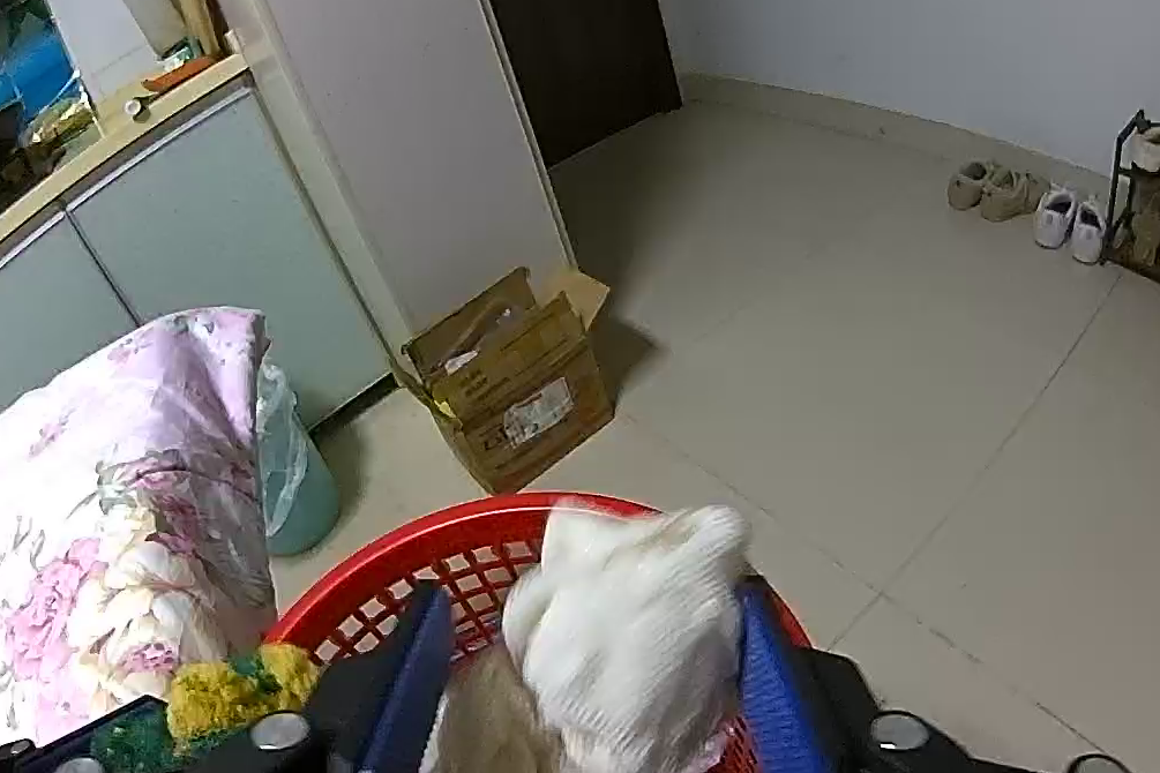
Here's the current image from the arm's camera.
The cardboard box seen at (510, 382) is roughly 29 cm across.
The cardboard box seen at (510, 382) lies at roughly 109 cm from the camera.
